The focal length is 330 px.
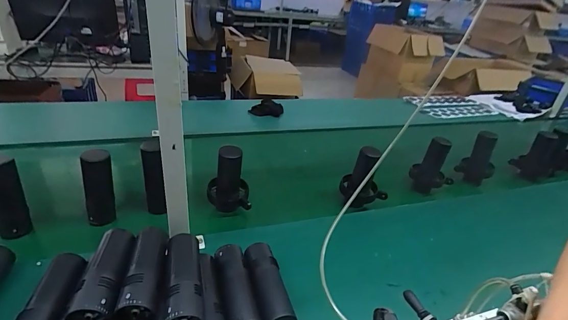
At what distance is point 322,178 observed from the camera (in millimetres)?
962

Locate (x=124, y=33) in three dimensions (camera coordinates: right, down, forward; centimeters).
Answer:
(-84.2, -66.6, 172.7)

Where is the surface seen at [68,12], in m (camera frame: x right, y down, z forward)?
(-1.170, -0.799, 1.769)

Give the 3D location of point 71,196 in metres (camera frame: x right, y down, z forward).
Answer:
(-0.740, 0.126, 1.138)

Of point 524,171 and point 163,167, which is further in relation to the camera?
point 524,171

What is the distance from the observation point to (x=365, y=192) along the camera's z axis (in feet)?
2.760

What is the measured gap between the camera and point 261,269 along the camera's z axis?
58.5 centimetres

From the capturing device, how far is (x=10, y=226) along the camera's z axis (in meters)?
0.654

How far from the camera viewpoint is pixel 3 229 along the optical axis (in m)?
0.649

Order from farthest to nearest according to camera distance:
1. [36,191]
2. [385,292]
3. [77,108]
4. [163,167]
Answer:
[77,108] → [36,191] → [385,292] → [163,167]

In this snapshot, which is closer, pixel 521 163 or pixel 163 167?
pixel 163 167

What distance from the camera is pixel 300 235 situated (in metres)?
0.783

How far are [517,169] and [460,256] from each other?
0.660 metres

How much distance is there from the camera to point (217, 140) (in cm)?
118.5

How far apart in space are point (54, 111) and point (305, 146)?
103.9 centimetres

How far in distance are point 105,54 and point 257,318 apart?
1.887 metres

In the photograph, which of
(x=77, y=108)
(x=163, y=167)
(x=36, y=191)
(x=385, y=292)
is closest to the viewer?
(x=163, y=167)

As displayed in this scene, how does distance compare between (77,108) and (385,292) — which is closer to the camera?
(385,292)

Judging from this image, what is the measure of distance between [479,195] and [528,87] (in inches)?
67.47

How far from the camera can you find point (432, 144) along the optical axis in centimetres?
94.3

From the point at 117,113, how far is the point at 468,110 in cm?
175.7

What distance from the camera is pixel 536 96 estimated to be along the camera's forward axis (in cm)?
221.6

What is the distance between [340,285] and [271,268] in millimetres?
149
